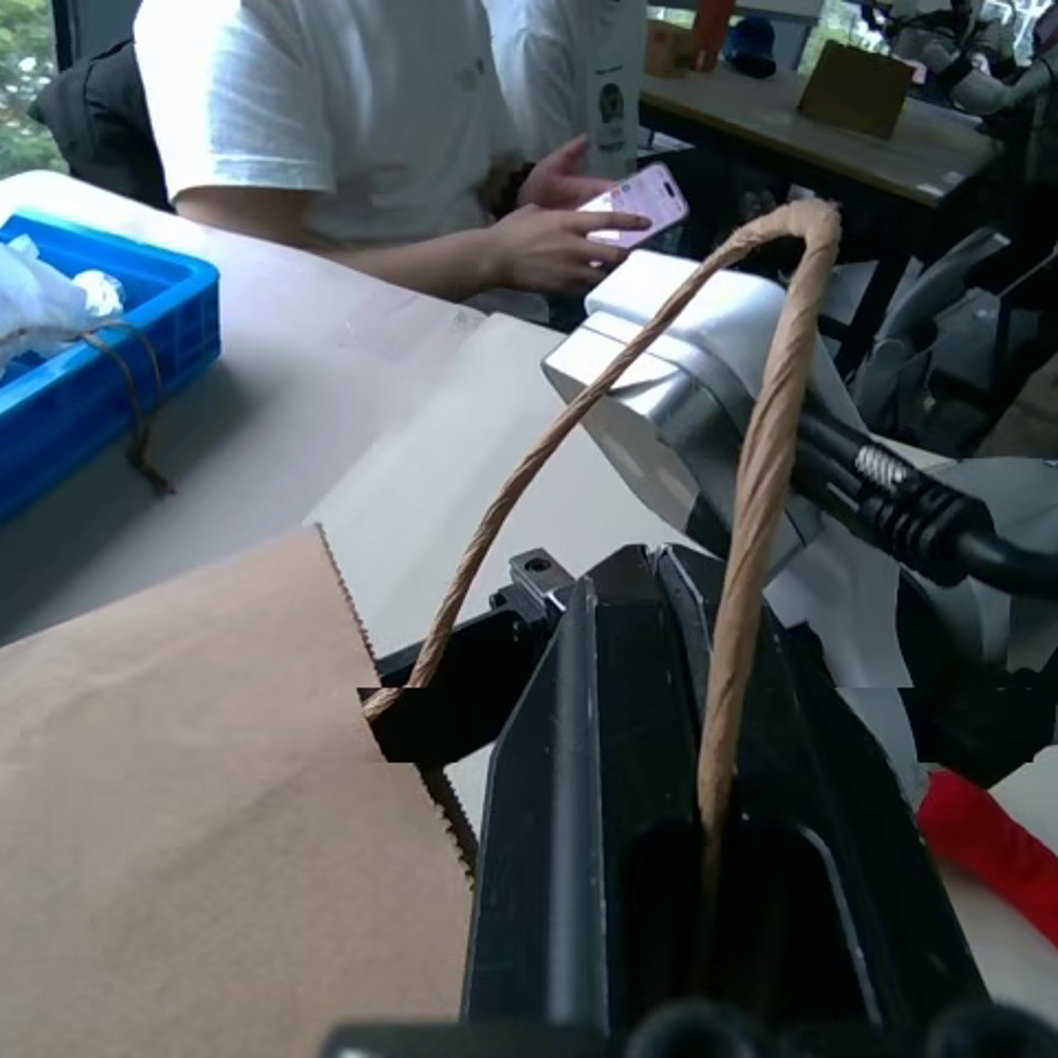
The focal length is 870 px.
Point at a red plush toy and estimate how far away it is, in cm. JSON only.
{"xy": [968, 832], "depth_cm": 31.7}
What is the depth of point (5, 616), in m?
0.337
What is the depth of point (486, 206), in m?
0.957
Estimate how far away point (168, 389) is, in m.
0.463
